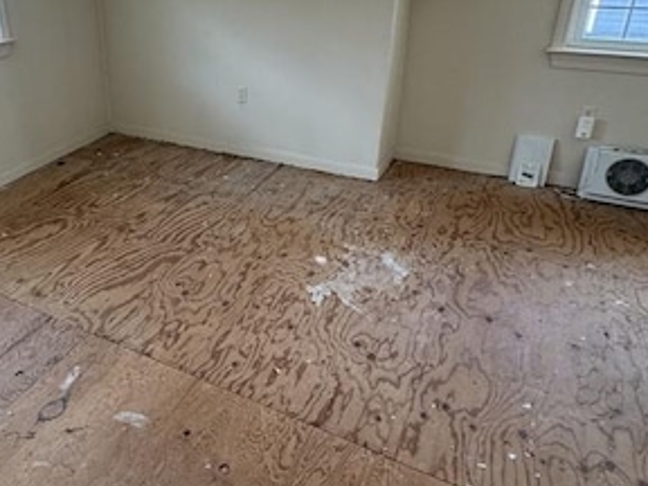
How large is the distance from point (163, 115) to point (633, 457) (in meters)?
3.52

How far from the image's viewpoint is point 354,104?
385cm

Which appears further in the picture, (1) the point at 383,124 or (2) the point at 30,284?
(1) the point at 383,124

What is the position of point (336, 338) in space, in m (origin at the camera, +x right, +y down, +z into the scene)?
(0.01, 0.39, 2.59)

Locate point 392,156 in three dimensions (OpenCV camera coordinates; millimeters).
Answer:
(442, -663, 4350)

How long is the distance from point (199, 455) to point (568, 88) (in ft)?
10.2

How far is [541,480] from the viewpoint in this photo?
2.12 m

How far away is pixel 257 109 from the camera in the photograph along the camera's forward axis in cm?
410

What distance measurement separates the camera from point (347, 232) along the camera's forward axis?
3396 millimetres

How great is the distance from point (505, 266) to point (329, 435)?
1.52m

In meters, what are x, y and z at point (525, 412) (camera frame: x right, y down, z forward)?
(0.66, 0.58, 2.37)

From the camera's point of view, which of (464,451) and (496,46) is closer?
(464,451)

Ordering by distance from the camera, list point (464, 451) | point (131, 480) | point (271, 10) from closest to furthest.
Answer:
point (131, 480) < point (464, 451) < point (271, 10)

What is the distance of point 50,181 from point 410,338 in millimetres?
2595

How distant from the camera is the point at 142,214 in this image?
3.36 m

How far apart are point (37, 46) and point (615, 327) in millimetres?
3687

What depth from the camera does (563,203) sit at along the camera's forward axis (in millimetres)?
3943

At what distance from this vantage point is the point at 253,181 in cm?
392

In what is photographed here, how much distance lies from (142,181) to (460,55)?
226cm

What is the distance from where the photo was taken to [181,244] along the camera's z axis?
3.11 m

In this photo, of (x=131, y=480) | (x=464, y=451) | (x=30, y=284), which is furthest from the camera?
(x=30, y=284)

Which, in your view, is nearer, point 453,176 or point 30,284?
point 30,284

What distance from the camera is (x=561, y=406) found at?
2432 mm
